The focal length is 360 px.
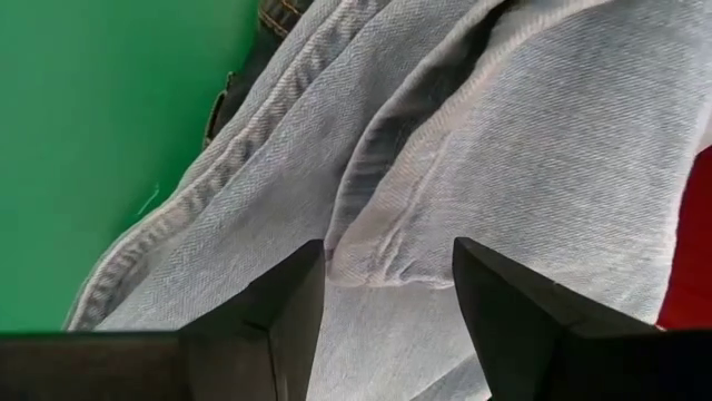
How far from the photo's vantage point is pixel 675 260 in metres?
0.30

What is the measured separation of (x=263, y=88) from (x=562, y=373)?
4.38 inches

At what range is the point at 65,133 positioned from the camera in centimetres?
14.5

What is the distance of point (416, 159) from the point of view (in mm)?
112

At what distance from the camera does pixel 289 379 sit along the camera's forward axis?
0.229ft

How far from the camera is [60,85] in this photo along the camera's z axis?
13.9 cm

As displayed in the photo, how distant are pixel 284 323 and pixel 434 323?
0.12 m

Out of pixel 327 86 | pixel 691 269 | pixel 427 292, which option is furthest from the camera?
pixel 691 269

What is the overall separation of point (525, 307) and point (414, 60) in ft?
0.26

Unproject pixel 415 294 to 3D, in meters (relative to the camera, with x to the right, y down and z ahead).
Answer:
(0.026, 0.041, 0.158)

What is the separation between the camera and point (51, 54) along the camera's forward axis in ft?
0.44

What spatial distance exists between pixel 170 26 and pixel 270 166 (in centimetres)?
8.1

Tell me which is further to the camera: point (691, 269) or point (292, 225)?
point (691, 269)

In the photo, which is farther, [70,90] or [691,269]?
[691,269]

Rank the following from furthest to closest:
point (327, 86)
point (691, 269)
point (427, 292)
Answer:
point (691, 269) → point (427, 292) → point (327, 86)

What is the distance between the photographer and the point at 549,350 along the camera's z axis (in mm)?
64

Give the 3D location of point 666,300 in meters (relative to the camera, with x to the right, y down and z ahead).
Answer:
(0.266, 0.085, 0.307)

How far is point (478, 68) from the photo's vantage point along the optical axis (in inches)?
4.20

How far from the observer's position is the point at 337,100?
0.12 meters

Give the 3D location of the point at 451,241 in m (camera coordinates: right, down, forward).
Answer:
(0.033, 0.014, 0.127)

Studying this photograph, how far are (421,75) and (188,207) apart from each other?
0.09 meters

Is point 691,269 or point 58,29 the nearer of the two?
point 58,29
